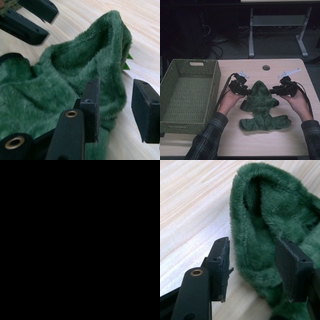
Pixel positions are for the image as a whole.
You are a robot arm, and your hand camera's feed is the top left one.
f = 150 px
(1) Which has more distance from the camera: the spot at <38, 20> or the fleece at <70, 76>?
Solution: spot at <38, 20>
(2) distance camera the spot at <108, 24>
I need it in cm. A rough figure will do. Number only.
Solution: 14
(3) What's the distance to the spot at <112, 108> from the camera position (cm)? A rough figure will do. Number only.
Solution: 13
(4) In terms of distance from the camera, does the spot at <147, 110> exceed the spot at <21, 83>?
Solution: no
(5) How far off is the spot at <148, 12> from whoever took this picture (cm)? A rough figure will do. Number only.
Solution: 22
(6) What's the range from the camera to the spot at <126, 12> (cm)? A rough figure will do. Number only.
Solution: 24
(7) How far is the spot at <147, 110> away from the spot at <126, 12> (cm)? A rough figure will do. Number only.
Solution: 22
